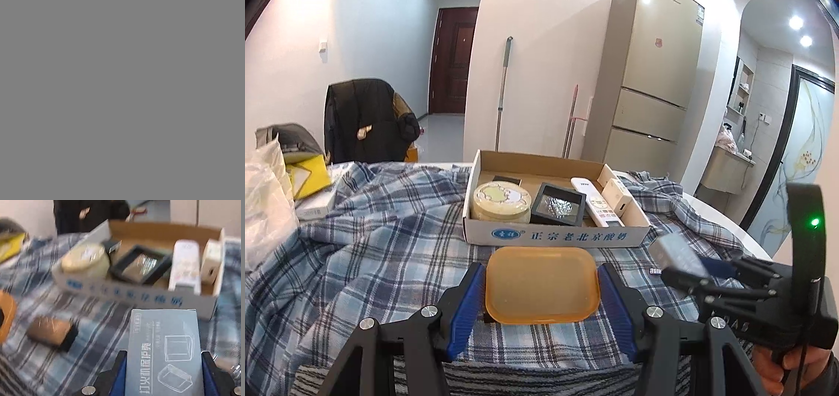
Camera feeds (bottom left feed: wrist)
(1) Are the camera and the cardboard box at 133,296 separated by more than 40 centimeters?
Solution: no
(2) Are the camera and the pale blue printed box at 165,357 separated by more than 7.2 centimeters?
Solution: yes
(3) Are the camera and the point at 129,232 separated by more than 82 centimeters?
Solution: no
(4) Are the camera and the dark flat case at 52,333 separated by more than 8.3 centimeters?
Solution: yes
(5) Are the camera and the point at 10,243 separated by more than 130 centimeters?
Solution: no
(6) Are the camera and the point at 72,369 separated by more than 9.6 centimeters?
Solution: yes
